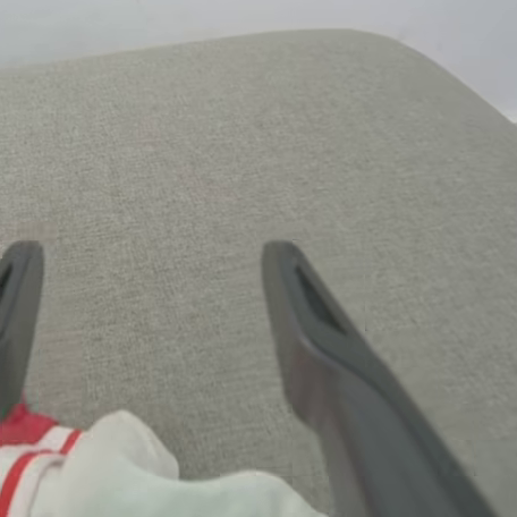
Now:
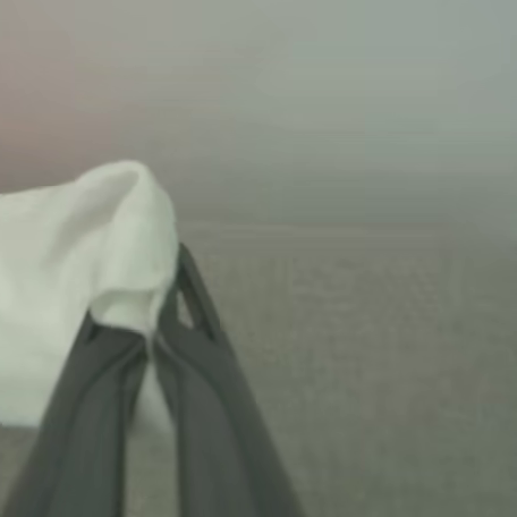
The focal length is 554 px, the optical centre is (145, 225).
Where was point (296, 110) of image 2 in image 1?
[117, 5]
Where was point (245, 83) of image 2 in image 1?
out of view
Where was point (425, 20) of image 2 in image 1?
out of view
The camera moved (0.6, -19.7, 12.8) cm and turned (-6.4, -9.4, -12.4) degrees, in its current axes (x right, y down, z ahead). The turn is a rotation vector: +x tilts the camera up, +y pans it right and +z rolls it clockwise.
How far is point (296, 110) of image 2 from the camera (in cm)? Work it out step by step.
Match in image 1: (117, 5)
Lens distortion: small
With the camera's turn undone = (117, 5) rotated by (6.4, 9.4, 12.4) degrees = (267, -64)
Parallax in y = -64 - 110 = -174 px
Pixels from centre = -64 - 225 = -289 px
Depth = (focal length * move down - pixels from centre * move ahead) / parallax = (554 * (-19.7) - (-289) * 12.8) / (-174) = (-10913.8 - (-3699.2)) / (-174) = -7214.6 / (-174) = 41.5 cm
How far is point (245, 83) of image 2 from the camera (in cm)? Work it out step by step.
Match in image 1: out of view, so can't triangulate
Depth by eye: about 39.6 cm
